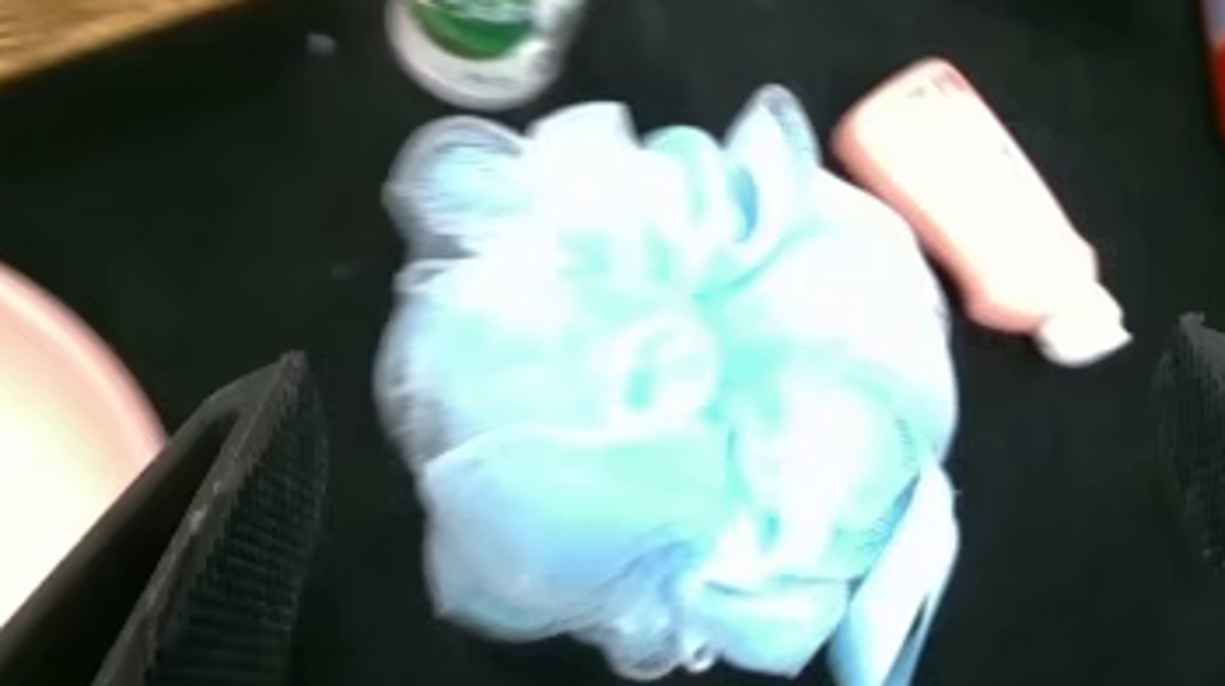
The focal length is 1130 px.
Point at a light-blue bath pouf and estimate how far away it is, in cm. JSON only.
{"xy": [670, 386], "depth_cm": 23.0}
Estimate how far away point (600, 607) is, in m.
0.234
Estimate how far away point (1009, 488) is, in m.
0.367
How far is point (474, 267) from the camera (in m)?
0.249
